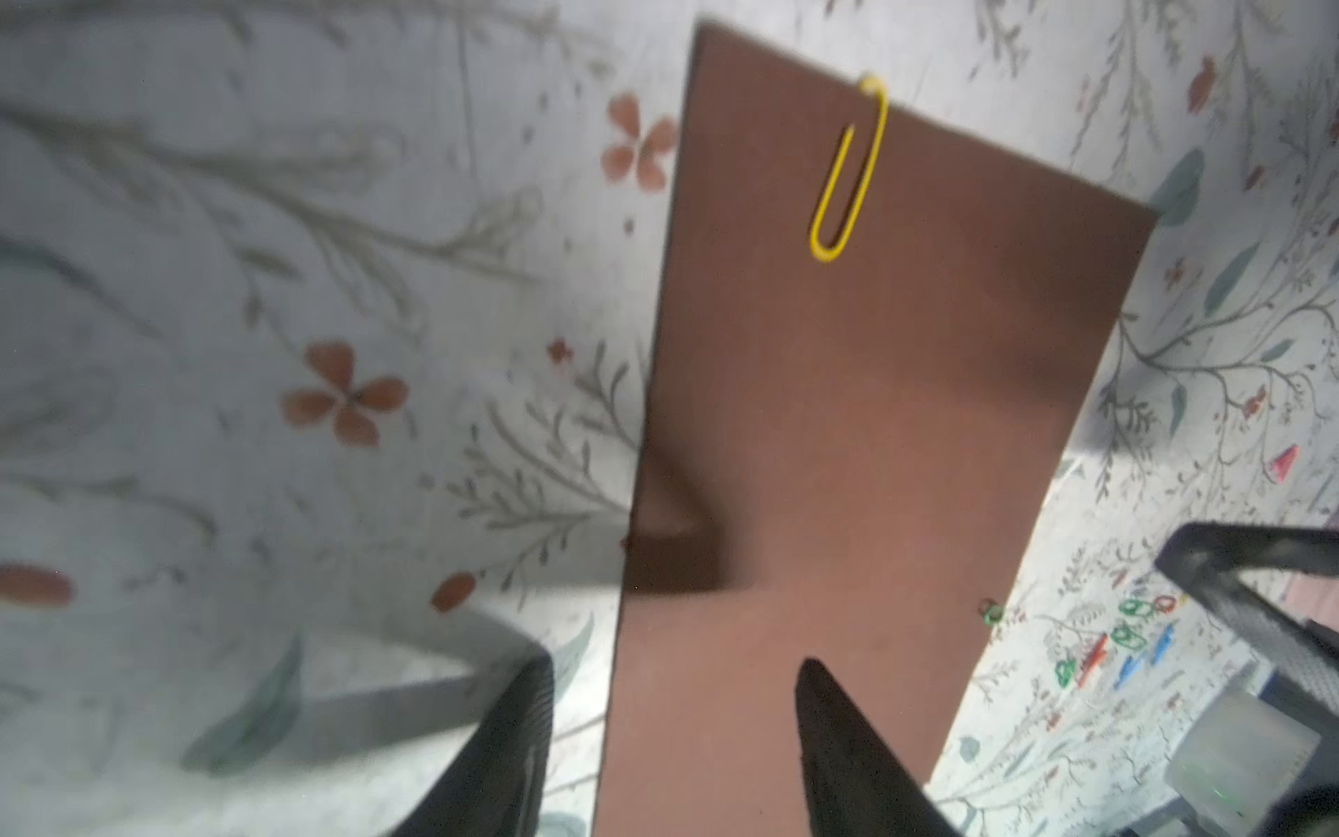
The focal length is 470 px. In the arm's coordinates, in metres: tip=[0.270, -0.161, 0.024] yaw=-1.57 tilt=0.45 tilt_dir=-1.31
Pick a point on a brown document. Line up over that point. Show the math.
Brown document: pixel (867, 396)
Where the gripper would land: (646, 638)
Offset right in the image ≈ 0.055 m
Offset up in the image ≈ 0.046 m
Image right, in the arm's axes = (cos(yaw), sin(yaw)) = (cos(-1.57), sin(-1.57)) = (0.001, -1.000)
Image up, in the arm's axes = (-sin(yaw), cos(yaw)) = (1.000, 0.001)
Move = offset right * image right + offset up * image up = 0.055 * (0.001, -1.000) + 0.046 * (1.000, 0.001) = (0.046, -0.055) m
Goal = tip + move = (0.270, -0.161) + (0.046, -0.055) = (0.316, -0.216) m
Length of the move = sqrt(0.046^2 + (-0.055)^2) = 0.072 m
Lined up already (within 0.02 m)? 0.072 >= 0.02, so no
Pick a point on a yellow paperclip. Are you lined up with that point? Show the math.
Yellow paperclip: pixel (872, 85)
Where the gripper would land: (646, 638)
Offset right in the image ≈ 0.045 m
Offset up in the image ≈ 0.103 m
Image right, in the arm's axes = (cos(yaw), sin(yaw)) = (cos(-1.57), sin(-1.57)) = (0.001, -1.000)
Image up, in the arm's axes = (-sin(yaw), cos(yaw)) = (1.000, 0.001)
Move = offset right * image right + offset up * image up = 0.045 * (0.001, -1.000) + 0.103 * (1.000, 0.001) = (0.103, -0.045) m
Goal = tip + move = (0.270, -0.161) + (0.103, -0.045) = (0.373, -0.206) m
Length of the move = sqrt(0.103^2 + (-0.045)^2) = 0.112 m
Lined up (within 0.02 m)? 0.112 >= 0.02, so no
